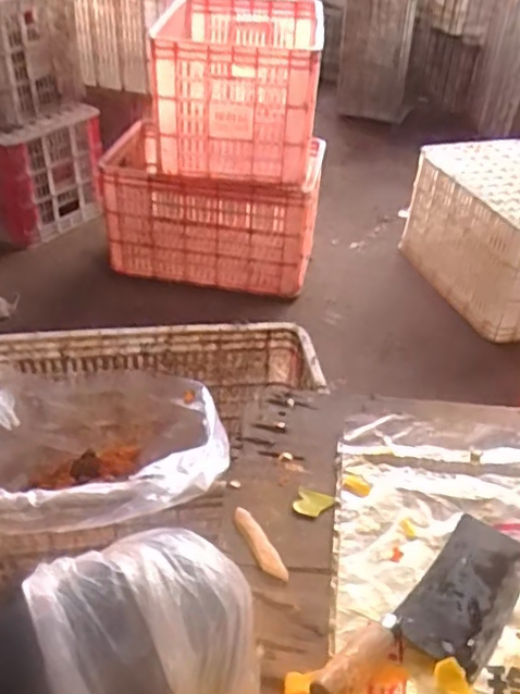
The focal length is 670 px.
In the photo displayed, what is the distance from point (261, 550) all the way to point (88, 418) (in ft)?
2.017

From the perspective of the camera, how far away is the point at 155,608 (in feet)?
1.468

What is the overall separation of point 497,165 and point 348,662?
1471 mm

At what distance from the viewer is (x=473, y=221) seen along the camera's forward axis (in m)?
1.619

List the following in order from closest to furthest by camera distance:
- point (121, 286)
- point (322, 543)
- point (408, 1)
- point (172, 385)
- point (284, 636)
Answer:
point (284, 636)
point (322, 543)
point (172, 385)
point (121, 286)
point (408, 1)

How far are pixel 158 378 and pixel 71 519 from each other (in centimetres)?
30.5

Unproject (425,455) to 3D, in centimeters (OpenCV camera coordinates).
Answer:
(18.5, 12.1, 73.6)

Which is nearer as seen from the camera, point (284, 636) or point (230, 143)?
point (284, 636)

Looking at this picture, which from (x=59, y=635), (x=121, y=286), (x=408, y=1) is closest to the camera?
(x=59, y=635)

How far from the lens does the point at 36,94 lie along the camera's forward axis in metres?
1.726

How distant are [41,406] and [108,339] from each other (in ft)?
0.554

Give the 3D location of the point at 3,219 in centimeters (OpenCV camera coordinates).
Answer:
(-69.0, -34.2, 182.5)

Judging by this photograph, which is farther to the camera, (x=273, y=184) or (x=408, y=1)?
(x=408, y=1)

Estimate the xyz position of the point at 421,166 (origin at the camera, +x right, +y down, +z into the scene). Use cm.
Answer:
(42.5, -47.0, 179.2)

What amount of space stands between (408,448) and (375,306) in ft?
3.555

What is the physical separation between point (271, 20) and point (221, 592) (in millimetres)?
1607

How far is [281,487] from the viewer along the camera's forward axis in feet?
2.299

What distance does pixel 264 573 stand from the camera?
62.0 cm

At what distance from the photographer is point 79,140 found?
5.898 feet

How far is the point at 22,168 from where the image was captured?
168.1 cm

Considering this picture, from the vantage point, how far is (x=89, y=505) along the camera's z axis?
2.585 ft

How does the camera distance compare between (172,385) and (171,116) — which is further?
(171,116)

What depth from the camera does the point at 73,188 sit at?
183.3 cm
